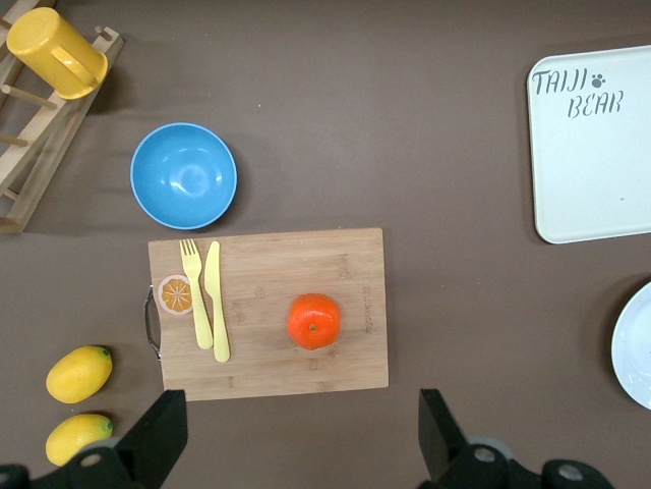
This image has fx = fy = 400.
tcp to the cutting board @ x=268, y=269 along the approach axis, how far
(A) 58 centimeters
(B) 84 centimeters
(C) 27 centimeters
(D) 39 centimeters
D
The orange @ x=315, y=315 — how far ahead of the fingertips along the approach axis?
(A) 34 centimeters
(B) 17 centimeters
A
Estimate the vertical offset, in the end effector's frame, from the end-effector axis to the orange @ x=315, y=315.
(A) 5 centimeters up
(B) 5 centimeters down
B
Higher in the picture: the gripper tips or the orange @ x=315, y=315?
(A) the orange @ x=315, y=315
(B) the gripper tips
A
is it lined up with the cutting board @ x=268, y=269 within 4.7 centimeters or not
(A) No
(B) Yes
A
